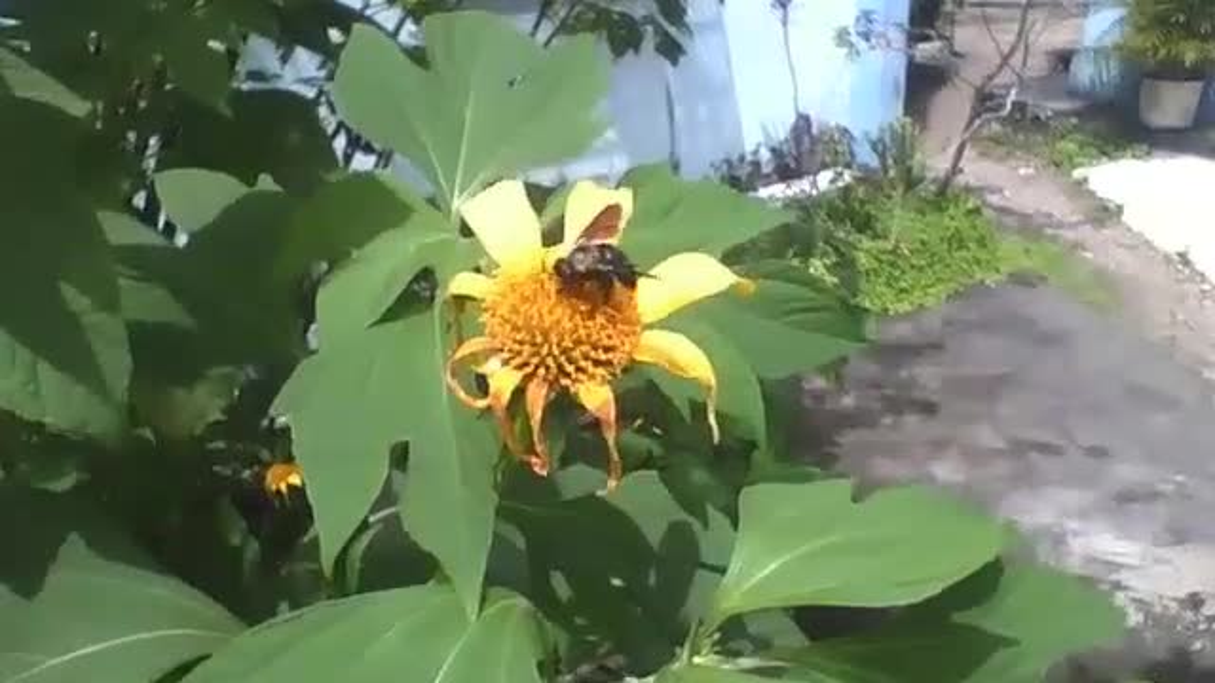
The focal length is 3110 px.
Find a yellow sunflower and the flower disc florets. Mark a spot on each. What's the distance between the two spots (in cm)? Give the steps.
Yellow sunflower: pixel (572, 321), depth ≈ 65.7 cm
Flower disc florets: pixel (560, 331), depth ≈ 65.7 cm
Gap in the image plane ≈ 0.3 cm
Depth gap = 65.7 - 65.7 = 0.0 cm
Total distance = √(gap in the image plane² + depth gap²) = √(0.3² + 0.0²) = 0.3 cm
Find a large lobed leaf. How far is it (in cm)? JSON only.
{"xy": [393, 412], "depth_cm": 65.7}
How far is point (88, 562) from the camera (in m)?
0.68
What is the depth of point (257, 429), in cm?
71.8
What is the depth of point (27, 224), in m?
0.66
